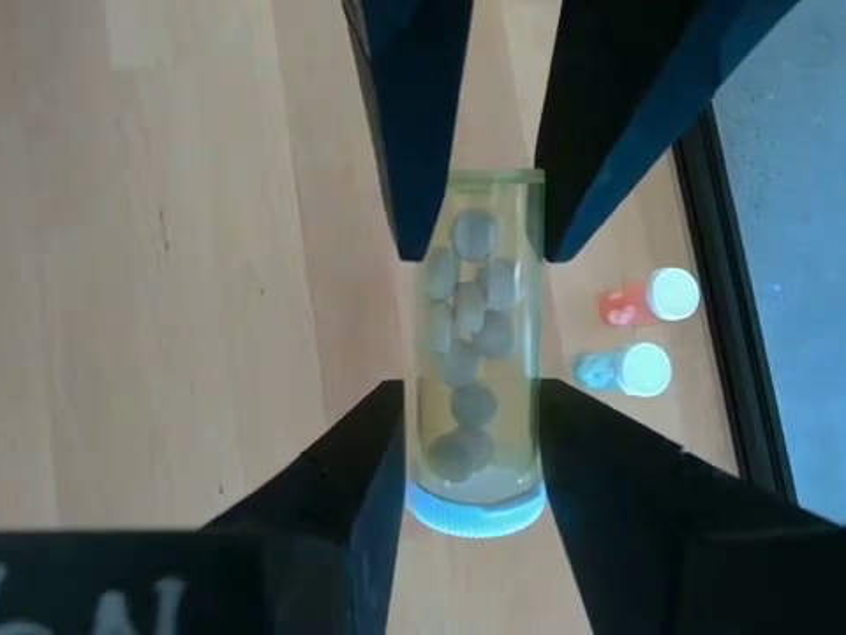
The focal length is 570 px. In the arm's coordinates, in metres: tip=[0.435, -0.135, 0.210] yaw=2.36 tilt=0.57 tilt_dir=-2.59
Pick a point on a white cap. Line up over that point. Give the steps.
White cap: at (672, 284)
Spot straight below the gripper: (467, 412)
Gap right in the image ≈ 0.148 m
Gap up in the image ≈ 0.069 m
Image right, in the arm's axes = (cos(yaw), sin(yaw)) = (cos(2.36), sin(2.36)) = (-0.710, 0.704)
Image up, in the arm's axes = (-sin(yaw), cos(yaw)) = (-0.704, -0.710)
Move = gap right * image right + gap up * image up = 0.148 * (-0.710, 0.704) + 0.069 * (-0.704, -0.710) = (-0.154, 0.055) m
Target = tip + move = (0.435, -0.135) + (-0.154, 0.055) = (0.281, -0.080) m
Length of the move = sqrt((-0.154)^2 + 0.055^2) = 0.164 m
Lined up already (within 0.02 m)? 0.164 >= 0.02, so no
